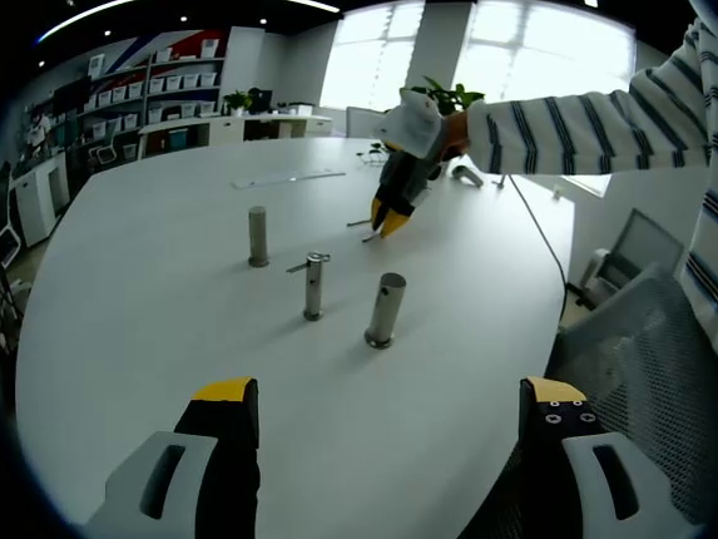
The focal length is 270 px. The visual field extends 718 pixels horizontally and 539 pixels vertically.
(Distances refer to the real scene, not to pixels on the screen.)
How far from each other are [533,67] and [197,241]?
2801mm

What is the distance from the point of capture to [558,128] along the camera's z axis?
0.218 meters

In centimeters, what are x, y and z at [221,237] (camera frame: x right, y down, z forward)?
(-18.8, -4.2, 32.6)

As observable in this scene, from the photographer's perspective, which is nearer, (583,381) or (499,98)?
(583,381)

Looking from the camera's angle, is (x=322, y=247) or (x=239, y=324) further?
(x=322, y=247)

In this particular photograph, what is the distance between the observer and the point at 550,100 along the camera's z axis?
0.213 metres

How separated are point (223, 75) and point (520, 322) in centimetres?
534.5

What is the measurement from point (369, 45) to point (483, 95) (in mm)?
3274

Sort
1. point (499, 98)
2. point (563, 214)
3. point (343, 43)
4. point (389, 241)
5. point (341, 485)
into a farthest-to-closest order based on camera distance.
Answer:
point (343, 43) → point (499, 98) → point (563, 214) → point (389, 241) → point (341, 485)

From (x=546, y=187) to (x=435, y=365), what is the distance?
7.964 ft

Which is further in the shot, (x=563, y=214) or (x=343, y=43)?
(x=343, y=43)

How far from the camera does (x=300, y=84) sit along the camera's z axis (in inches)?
153.47

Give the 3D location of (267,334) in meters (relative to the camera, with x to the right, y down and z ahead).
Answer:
(-0.079, 0.055, 0.214)

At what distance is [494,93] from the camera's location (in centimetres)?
190.3

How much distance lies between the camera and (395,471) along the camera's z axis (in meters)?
0.133

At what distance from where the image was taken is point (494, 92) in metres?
1.895

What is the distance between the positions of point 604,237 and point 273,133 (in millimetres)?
4112

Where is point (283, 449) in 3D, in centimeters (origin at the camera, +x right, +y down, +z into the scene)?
(-5.1, 11.4, 13.7)

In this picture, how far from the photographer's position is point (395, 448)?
14.8cm

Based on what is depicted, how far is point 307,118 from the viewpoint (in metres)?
2.810

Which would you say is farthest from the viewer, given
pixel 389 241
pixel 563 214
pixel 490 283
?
pixel 563 214

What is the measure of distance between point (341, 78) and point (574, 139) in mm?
4158

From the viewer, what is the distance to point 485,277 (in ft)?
1.123
